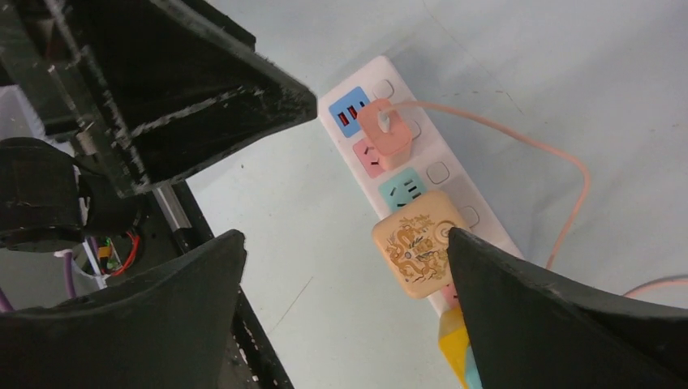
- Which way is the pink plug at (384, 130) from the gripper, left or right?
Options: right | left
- right
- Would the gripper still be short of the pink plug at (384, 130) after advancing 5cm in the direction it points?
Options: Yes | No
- Yes
